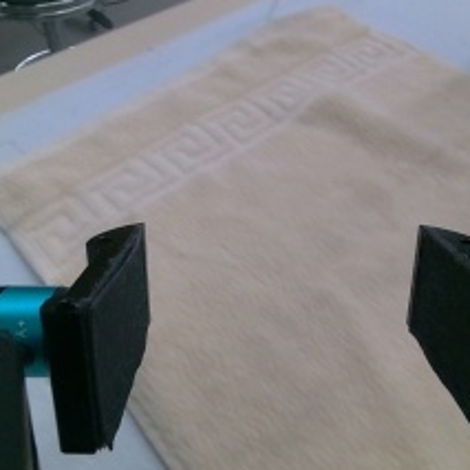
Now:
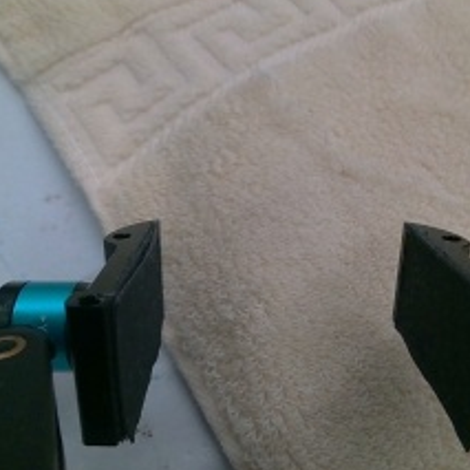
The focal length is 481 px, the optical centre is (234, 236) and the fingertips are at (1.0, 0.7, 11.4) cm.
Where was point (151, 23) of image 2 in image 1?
[76, 188]
